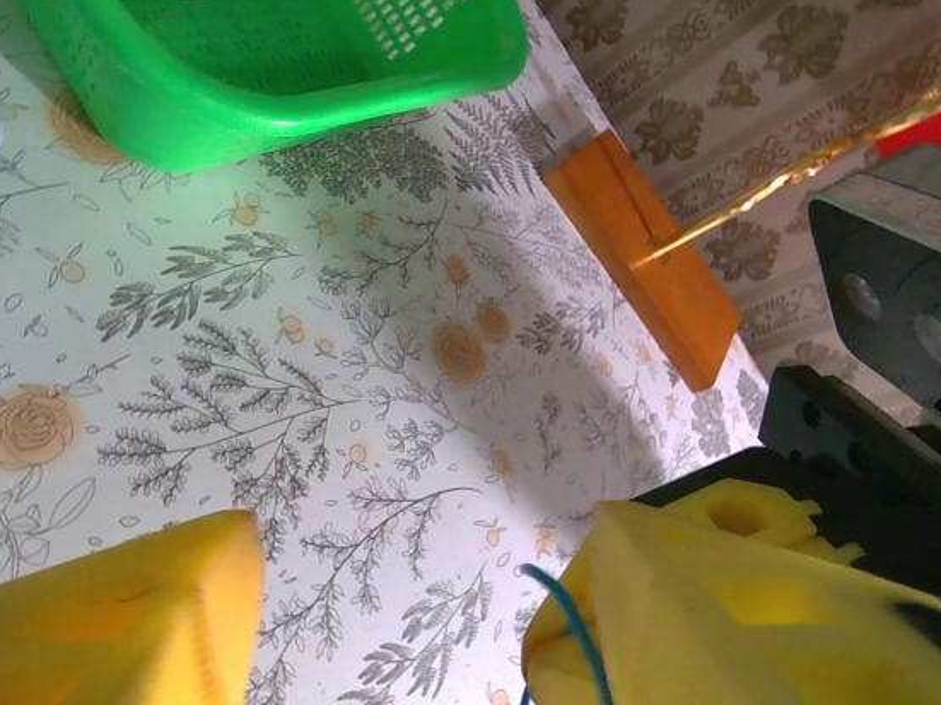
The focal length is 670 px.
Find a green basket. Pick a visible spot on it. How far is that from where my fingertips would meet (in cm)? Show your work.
Where the fingertips would meet: pixel (426, 539), depth ≈ 9.4 cm
Green basket: pixel (376, 12), depth ≈ 42.8 cm
Ahead = object depth − fingertip depth = 42.8 − 9.4 = 33.4 cm
Right of the fingertips ≈ -2.6 cm
Down from the fingertips ≈ -21.7 cm
Straight-line distance = √(ahead² + right² + down²) = √(33.4² + (-2.6)² + (-21.7)²) = 39.9 cm
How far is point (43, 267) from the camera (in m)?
0.26
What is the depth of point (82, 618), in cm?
7.2
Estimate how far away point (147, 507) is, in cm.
25.0
